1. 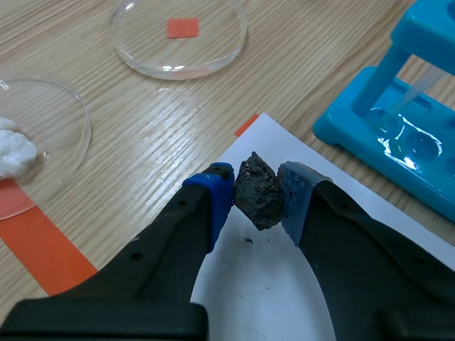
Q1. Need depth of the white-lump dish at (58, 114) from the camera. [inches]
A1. 6.3

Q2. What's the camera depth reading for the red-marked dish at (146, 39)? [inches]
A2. 7.4

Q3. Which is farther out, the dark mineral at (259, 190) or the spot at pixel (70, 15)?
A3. spot at pixel (70, 15)

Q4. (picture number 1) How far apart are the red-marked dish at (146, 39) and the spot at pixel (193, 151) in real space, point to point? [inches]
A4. 3.7

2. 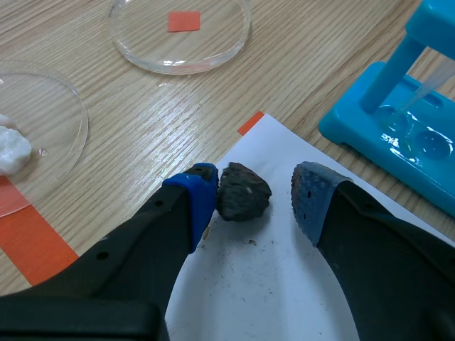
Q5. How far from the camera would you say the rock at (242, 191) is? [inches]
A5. 5.2

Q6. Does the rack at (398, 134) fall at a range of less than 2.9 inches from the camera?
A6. Nope

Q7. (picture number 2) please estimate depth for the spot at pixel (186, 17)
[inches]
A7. 7.5

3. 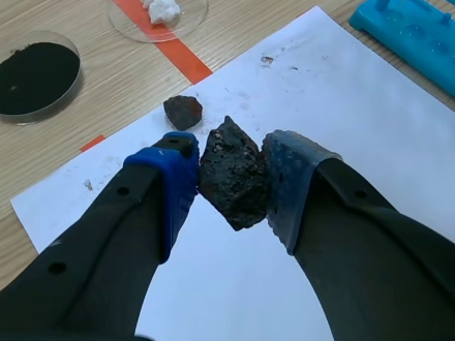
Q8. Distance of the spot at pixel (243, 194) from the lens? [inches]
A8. 5.3

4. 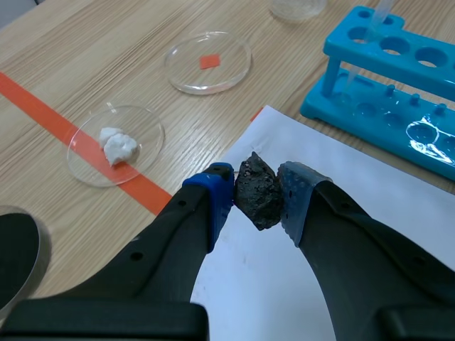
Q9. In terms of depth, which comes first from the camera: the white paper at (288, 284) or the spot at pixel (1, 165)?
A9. white paper at (288, 284)

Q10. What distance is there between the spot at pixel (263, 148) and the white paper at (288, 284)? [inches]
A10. 4.3

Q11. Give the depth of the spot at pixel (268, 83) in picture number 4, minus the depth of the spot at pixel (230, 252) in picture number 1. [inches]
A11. 5.7

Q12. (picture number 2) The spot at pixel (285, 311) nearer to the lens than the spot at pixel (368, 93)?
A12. Yep

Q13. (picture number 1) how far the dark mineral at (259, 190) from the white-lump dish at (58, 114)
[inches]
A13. 4.9

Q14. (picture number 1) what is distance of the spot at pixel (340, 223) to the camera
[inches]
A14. 3.6

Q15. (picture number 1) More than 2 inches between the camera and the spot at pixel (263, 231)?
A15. Yep

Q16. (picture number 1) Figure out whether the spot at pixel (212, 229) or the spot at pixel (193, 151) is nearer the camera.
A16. spot at pixel (212, 229)

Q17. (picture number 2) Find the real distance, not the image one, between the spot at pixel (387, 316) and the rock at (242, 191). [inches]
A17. 2.9

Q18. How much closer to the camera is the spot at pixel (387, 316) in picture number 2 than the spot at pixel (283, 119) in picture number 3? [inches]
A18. 9.0

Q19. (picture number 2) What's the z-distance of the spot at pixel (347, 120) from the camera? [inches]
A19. 5.5

